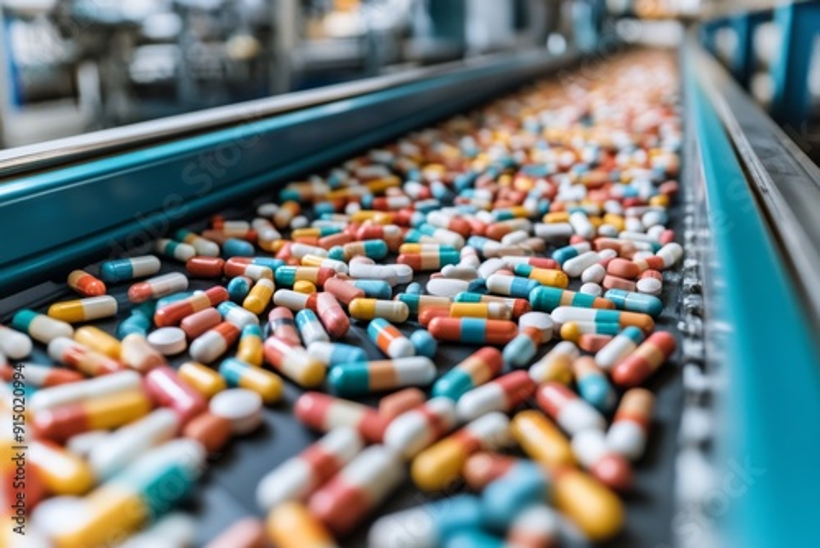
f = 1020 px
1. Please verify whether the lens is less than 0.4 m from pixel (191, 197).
yep
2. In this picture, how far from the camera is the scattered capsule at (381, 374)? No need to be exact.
Somewhere near 0.18 m.
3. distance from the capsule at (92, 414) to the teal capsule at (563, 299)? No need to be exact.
It comes to 0.10 m.
